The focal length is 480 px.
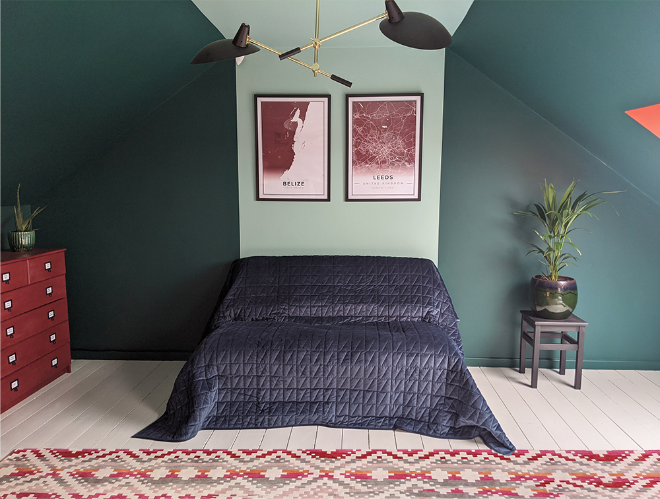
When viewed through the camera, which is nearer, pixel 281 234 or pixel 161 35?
pixel 161 35

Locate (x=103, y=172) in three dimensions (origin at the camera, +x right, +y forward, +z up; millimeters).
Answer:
(-1731, 3670, 587)

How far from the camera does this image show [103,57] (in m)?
2.59

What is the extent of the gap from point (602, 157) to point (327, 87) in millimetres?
2032

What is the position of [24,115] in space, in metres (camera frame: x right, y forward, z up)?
(-1.65, 2.60, 0.72)

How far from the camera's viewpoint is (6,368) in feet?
9.43

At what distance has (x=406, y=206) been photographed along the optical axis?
143 inches

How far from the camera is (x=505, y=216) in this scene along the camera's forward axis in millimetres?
3588

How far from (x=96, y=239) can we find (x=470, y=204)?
290cm

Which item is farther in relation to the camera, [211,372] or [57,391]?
[57,391]

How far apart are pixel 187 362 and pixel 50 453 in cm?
78

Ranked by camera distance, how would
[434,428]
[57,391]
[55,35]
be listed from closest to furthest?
[55,35] < [434,428] < [57,391]

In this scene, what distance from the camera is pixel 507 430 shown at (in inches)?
106

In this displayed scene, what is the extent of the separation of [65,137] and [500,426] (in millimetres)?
3199

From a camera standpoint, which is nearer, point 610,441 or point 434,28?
point 434,28

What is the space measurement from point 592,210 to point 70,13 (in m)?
3.46

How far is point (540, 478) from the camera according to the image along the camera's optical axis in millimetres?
2221

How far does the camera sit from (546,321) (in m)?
3.24

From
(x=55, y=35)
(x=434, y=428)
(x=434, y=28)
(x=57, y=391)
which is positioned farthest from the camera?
(x=57, y=391)

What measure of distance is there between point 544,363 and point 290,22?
9.93 feet

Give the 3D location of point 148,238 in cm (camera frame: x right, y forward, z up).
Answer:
(-141, 373, 8)

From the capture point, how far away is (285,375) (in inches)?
107

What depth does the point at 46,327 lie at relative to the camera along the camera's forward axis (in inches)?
128
